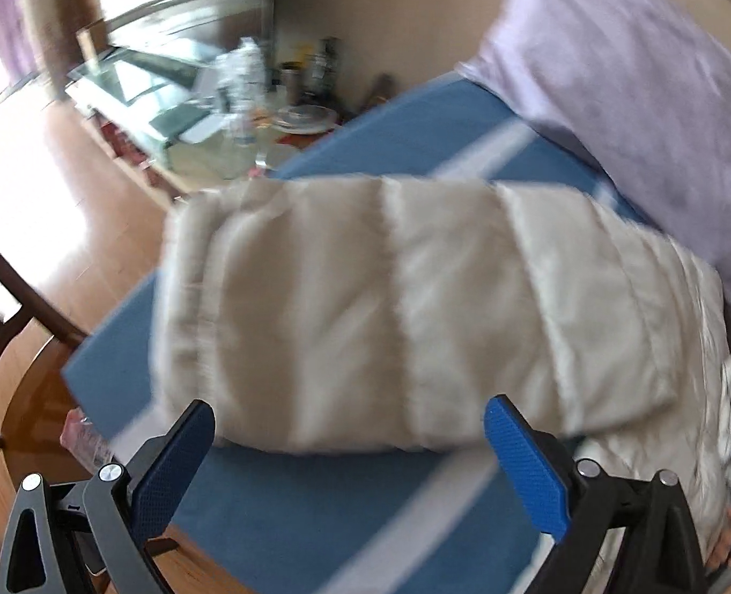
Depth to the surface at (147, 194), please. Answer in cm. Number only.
102
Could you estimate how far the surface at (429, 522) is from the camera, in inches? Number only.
6
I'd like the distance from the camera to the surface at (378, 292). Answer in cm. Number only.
17
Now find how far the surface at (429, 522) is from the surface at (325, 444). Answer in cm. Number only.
7
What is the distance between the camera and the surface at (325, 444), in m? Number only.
0.14
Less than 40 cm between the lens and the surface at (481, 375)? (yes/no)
yes
